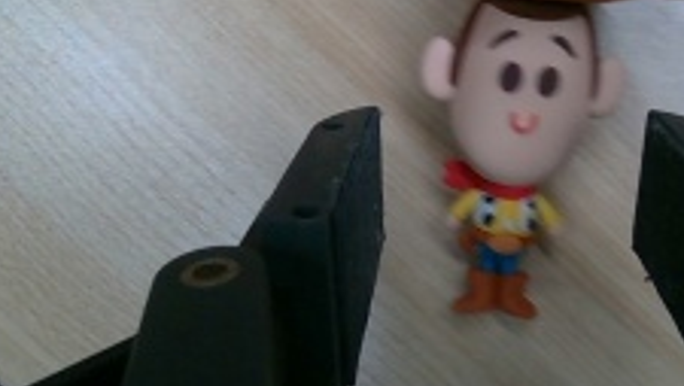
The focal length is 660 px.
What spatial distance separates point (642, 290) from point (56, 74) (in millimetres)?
126

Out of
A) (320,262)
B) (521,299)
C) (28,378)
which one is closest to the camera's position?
(320,262)

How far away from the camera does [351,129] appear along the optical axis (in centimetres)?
9.6

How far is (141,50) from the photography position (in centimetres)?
14.0

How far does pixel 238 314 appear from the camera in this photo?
66 mm

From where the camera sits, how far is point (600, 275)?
129mm

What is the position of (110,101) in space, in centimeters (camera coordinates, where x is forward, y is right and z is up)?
(14.2, -4.5, 1.9)

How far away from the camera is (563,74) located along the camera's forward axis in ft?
0.291

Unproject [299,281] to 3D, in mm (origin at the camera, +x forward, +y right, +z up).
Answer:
(75, -4, -10)

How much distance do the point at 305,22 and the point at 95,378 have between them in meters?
0.083

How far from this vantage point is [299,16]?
0.134 metres

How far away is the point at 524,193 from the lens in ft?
0.330

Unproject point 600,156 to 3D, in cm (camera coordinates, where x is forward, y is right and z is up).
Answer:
(12.7, 5.2, 0.7)

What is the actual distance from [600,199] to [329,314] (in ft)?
0.246

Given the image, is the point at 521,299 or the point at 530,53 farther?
the point at 521,299

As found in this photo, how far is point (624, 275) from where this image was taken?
0.420ft

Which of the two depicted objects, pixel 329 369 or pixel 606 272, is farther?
pixel 606 272

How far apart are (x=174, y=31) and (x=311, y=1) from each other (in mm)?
28

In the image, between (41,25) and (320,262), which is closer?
(320,262)

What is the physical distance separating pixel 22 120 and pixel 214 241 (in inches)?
1.80

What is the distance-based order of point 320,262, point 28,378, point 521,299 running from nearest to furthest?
1. point 320,262
2. point 521,299
3. point 28,378

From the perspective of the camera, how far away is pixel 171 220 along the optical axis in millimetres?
141

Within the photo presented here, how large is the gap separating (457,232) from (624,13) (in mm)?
56
